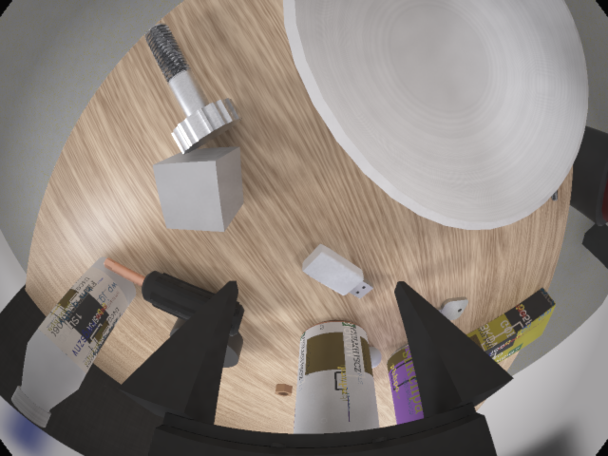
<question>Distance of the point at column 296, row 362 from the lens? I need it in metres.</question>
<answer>around 0.195 m</answer>
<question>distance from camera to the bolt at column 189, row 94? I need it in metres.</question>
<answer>around 0.072 m</answer>
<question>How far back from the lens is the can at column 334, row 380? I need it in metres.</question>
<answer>around 0.113 m</answer>
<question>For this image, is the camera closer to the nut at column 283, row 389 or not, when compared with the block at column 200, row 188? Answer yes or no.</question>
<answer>no</answer>
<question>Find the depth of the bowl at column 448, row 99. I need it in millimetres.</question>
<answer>around 80 mm</answer>
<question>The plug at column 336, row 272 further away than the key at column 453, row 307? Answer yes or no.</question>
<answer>no</answer>
